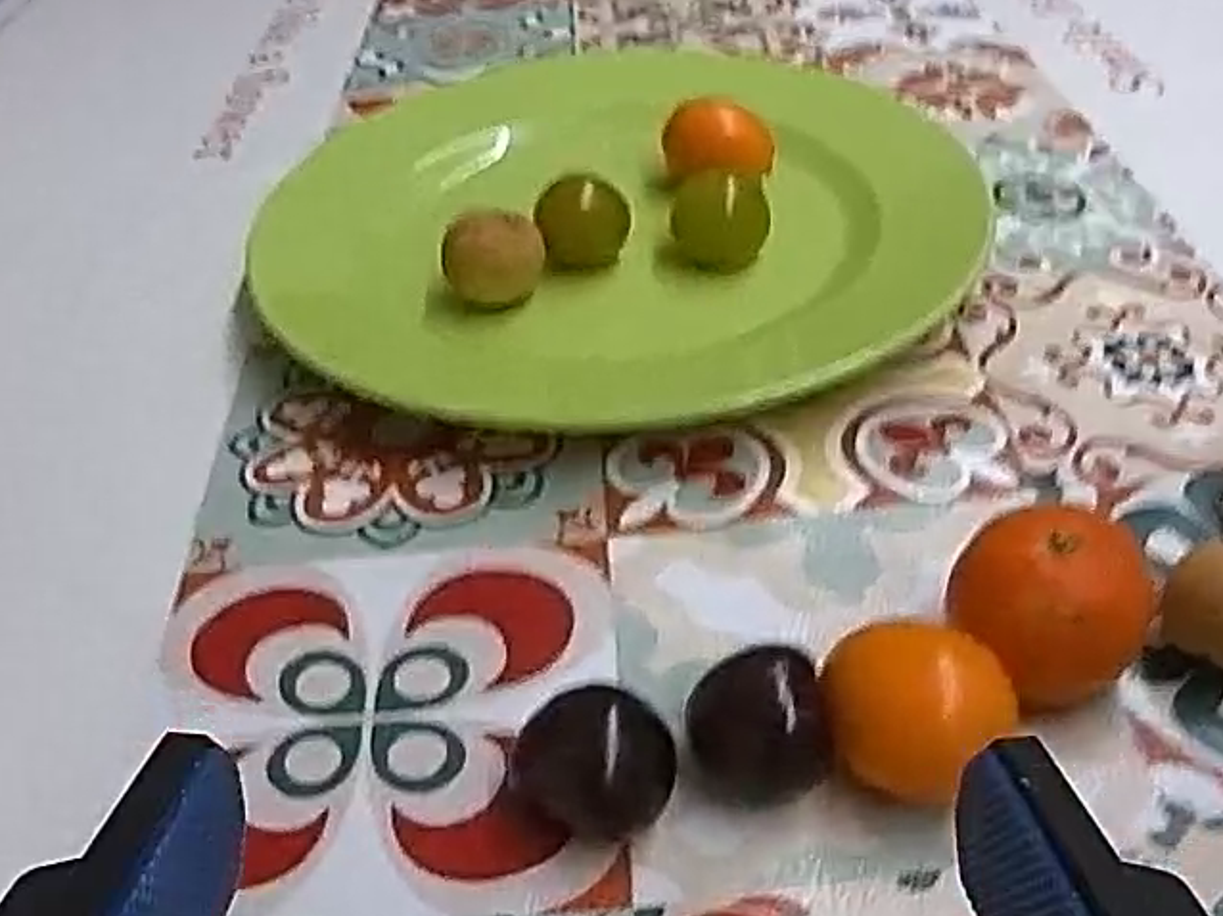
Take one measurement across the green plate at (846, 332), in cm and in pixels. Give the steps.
Real size: about 21.4 cm
Edge pixels: (246, 242), (993, 242)
Apparent size = 993 - 246 = 747 px
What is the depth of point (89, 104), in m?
0.508
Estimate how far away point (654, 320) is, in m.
0.316
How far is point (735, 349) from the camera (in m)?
0.289
